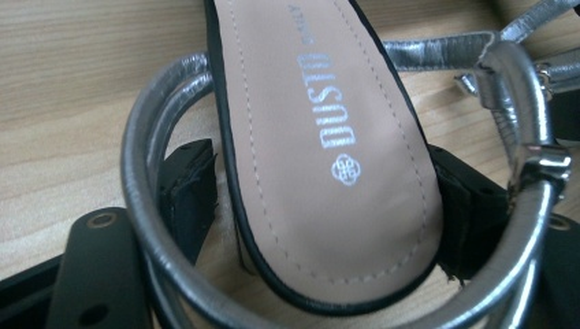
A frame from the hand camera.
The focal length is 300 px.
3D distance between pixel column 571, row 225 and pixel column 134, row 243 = 10.1 centimetres
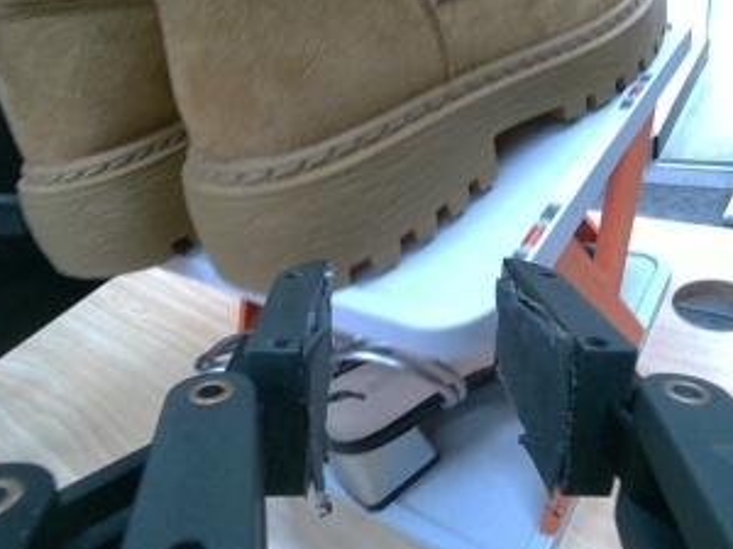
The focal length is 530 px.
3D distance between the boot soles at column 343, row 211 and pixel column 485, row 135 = 6.2 centimetres
